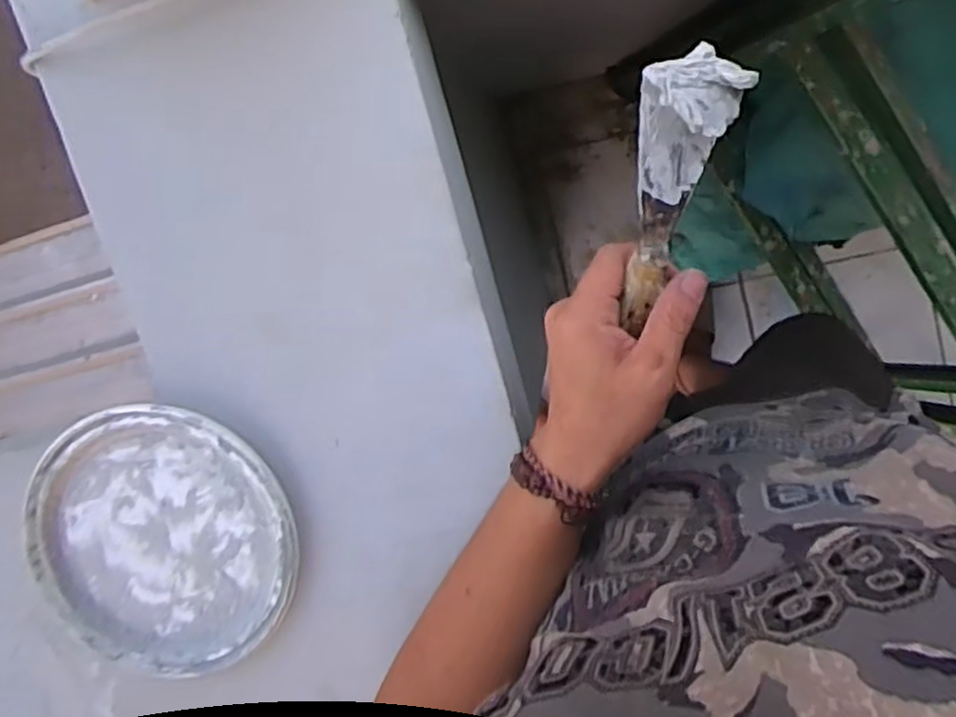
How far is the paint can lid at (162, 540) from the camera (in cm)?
46.5
